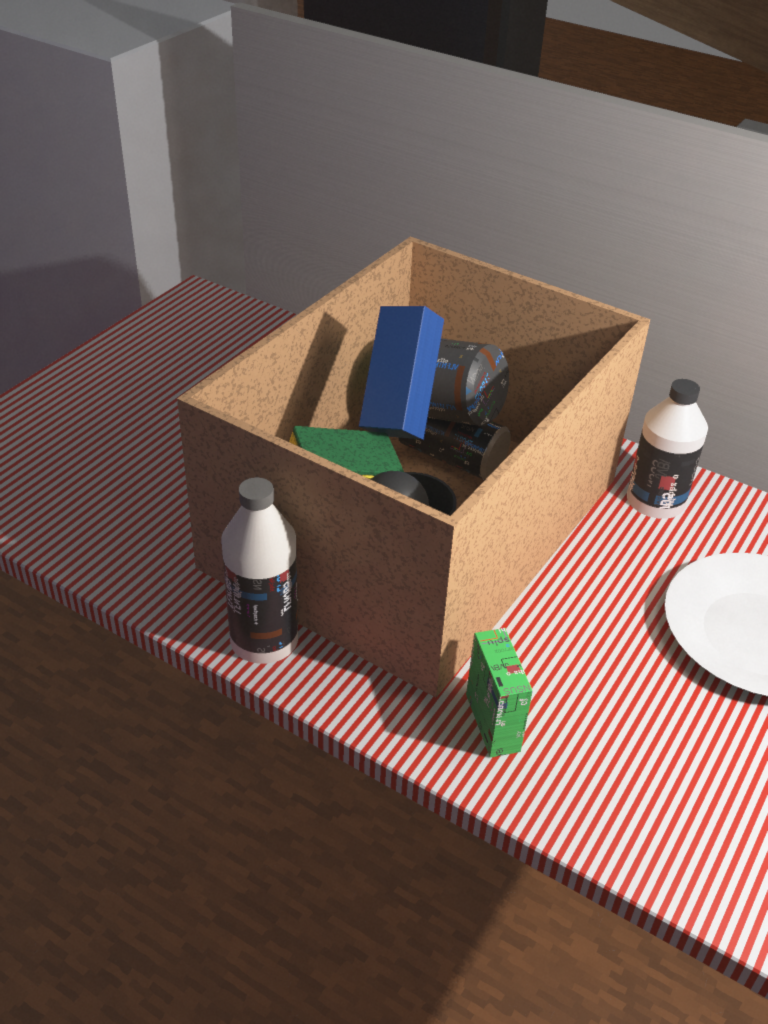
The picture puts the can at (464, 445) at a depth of 1.2 m.
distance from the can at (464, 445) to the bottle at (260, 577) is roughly 0.4 m
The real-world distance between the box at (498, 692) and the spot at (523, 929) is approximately 1.0 m.
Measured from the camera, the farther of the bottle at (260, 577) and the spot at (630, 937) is the spot at (630, 937).
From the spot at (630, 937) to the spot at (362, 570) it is 1.1 m.
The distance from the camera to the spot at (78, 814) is 1.9 m.
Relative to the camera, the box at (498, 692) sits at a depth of 0.9 m.
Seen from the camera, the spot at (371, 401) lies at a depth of 1.1 m.
